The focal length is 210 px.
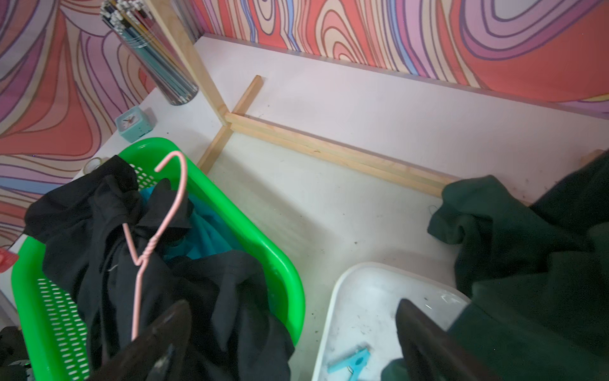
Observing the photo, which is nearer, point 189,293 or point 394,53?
point 189,293

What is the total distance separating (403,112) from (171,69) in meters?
0.50

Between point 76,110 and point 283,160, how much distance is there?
51.2 centimetres

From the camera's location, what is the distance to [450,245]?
1.026 feet

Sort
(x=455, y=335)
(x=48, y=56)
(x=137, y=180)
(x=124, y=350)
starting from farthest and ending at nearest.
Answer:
(x=48, y=56)
(x=137, y=180)
(x=455, y=335)
(x=124, y=350)

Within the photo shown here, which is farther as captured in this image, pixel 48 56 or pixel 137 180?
pixel 48 56

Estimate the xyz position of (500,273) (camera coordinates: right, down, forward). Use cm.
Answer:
(25.4, 9.5, 26.1)

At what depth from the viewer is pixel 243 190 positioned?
40.2cm

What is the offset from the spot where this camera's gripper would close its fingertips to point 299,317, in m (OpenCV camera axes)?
(0.001, 0.072, 0.126)

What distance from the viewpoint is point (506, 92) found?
42.2cm

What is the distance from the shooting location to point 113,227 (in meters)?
0.25

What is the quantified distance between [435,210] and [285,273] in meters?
0.26

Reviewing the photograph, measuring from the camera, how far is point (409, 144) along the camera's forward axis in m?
0.39

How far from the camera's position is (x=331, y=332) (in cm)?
28.6

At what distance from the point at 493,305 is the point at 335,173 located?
0.27 metres

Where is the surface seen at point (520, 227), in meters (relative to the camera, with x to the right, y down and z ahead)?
(0.247, 0.037, 0.232)

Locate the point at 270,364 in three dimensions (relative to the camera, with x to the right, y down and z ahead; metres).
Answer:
(-0.020, 0.141, 0.184)

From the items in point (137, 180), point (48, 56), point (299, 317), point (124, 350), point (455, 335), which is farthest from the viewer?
point (48, 56)

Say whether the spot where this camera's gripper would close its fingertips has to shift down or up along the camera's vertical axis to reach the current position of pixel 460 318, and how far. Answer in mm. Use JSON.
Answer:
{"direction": "down", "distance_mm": 35}

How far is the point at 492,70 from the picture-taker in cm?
40.7

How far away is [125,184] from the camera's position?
341 millimetres

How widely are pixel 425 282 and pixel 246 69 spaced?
56.4cm

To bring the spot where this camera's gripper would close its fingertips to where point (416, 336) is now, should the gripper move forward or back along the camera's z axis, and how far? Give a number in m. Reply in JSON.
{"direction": "back", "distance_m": 0.020}

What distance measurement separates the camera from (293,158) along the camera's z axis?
413 millimetres

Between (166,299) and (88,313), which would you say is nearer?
(166,299)

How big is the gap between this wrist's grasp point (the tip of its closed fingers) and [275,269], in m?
0.17

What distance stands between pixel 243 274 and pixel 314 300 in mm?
137
